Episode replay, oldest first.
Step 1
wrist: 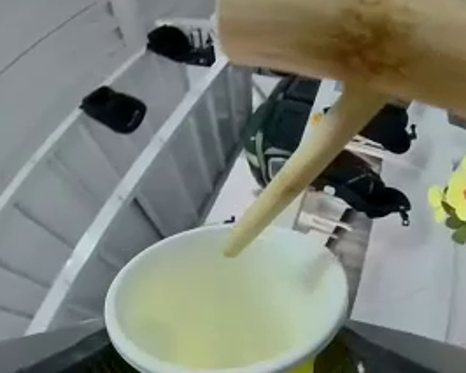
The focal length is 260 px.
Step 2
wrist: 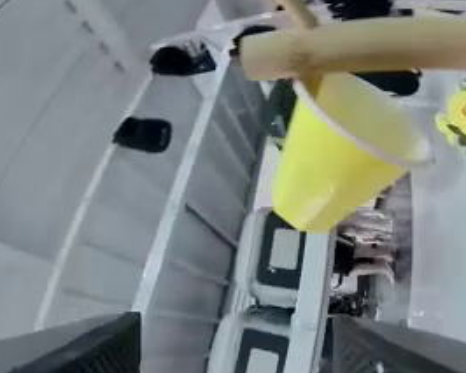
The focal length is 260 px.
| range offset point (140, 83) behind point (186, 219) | 158 centimeters |
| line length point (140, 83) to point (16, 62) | 119 centimeters |
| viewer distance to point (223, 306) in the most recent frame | 114 centimeters |
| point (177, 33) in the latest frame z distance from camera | 297 centimeters |
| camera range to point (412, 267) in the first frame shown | 63 centimeters |
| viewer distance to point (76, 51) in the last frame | 187 centimeters |
